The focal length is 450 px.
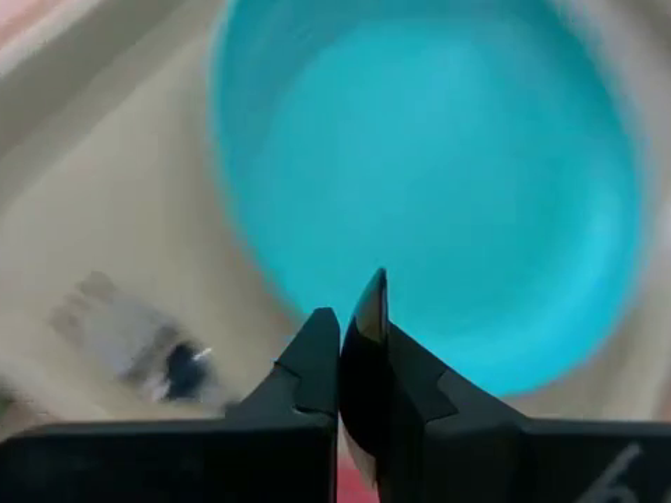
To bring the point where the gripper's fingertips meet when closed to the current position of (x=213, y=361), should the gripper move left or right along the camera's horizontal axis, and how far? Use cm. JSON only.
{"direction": "left", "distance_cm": 6.0}

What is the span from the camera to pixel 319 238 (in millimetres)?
231

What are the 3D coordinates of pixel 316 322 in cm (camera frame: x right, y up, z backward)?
(-0.4, -1.5, -9.8)

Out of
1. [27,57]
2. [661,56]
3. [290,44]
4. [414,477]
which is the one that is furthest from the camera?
[661,56]

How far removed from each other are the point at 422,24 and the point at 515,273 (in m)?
0.160

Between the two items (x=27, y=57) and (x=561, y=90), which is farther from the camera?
(x=561, y=90)

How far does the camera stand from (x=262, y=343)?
0.697 ft

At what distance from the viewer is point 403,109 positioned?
10.38 inches

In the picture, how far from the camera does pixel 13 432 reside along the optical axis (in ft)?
0.558

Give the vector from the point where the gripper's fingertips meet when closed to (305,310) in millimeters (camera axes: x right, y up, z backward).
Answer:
(-21, -9, -110)

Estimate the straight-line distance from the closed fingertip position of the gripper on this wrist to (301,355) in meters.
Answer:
0.032

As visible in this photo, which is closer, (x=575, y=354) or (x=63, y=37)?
(x=63, y=37)

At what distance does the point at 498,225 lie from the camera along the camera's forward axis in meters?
0.275

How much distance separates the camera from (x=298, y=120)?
0.783 ft

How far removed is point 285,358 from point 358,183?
175 mm

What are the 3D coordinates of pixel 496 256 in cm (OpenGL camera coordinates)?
(9.4, -0.3, -26.9)

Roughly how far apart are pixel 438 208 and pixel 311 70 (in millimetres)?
104

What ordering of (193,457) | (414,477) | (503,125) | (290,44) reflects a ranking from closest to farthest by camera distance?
(193,457) → (414,477) → (290,44) → (503,125)

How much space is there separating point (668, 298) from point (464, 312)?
184 mm

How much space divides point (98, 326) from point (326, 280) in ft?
0.345

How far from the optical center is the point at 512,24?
1.001 feet

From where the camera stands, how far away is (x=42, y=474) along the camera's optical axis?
0.035m

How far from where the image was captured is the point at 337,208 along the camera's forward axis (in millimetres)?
237

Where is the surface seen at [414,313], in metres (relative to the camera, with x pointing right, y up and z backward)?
(0.041, -0.033, -0.240)

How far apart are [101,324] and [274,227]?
3.51 inches

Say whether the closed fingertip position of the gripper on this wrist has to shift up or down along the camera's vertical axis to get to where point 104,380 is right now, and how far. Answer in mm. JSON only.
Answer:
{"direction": "down", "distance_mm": 34}
